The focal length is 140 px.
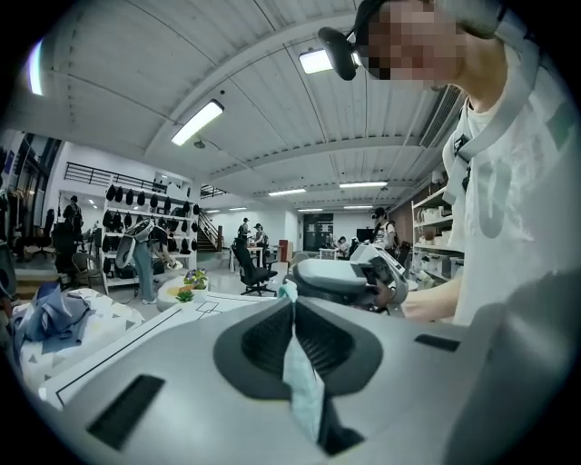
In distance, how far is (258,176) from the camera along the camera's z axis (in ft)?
12.40

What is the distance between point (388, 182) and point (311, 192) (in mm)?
2440

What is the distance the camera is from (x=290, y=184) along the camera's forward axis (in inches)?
173.74

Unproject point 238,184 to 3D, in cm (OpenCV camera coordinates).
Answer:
(-180.8, -159.1, 437.1)

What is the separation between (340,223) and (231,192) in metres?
4.04

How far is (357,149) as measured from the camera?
209.8cm

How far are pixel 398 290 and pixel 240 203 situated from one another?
17.028 ft

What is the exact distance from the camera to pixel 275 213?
189.07 inches

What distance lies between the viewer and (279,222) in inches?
187.40

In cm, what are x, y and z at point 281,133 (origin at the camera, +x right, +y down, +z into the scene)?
(-16.3, -169.9, 208.7)

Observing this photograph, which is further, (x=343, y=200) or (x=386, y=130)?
(x=343, y=200)

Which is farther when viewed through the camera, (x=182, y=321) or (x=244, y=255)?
(x=244, y=255)

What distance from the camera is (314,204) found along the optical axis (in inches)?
195.35

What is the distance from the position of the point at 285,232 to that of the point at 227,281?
2.50 m

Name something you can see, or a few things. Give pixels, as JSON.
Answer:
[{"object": "thin pale-teal fabric pouch", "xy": [302, 390]}]

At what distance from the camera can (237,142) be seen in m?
2.26

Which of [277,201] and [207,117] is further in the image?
[277,201]

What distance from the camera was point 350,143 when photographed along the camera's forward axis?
2094 millimetres
